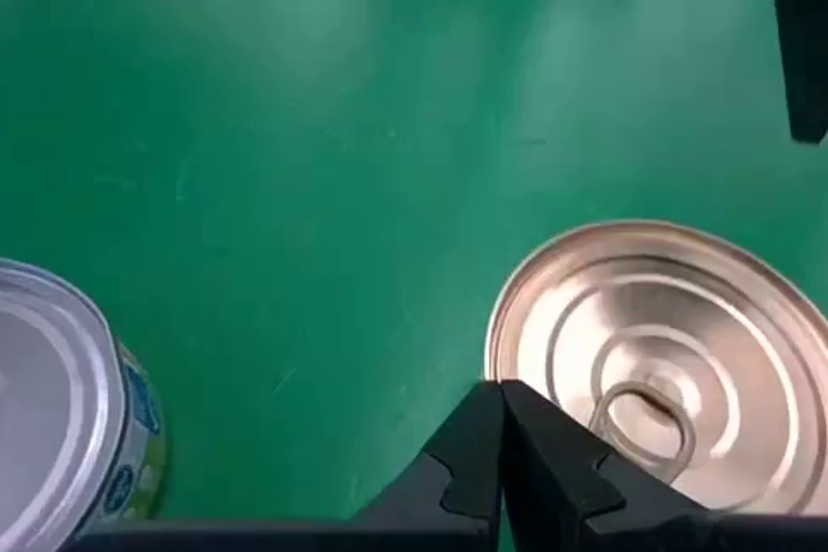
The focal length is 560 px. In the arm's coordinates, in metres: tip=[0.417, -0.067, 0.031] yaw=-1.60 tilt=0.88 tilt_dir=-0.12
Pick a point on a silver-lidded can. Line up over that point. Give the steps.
Silver-lidded can: at (7, 421)
Where the gripper would land: (479, 459)
Error right in the image ≈ -0.096 m
Error up in the image ≈ -0.004 m
Image right, in the arm's axes = (cos(yaw), sin(yaw)) = (cos(-1.60), sin(-1.60)) = (-0.029, -1.000)
Image up, in the arm's axes = (-sin(yaw), cos(yaw)) = (1.000, -0.029)
Move = error right × image right + error up × image up = -0.096 × (-0.029, -1.000) + (-0.004) × (1.000, -0.029) = (-0.001, 0.096) m
Target = tip + move = (0.417, -0.067) + (-0.001, 0.096) = (0.416, 0.029) m
Length of the move = √((-0.001)² + 0.096²) = 0.096 m
Lined up already (within 0.02 m)? 0.096 ≥ 0.02, so no
